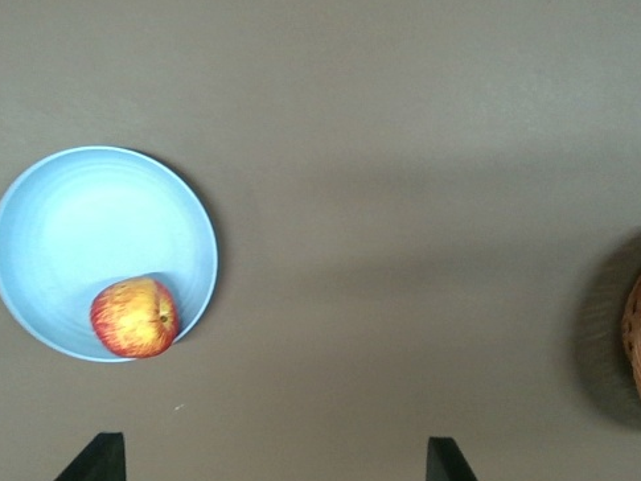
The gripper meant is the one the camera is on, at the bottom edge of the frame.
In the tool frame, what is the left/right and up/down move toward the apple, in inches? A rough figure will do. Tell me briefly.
About 6 inches to the left and 0 inches up.
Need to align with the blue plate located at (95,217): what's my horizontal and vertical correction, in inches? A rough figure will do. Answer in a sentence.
It needs 7 inches to the left and 3 inches up.
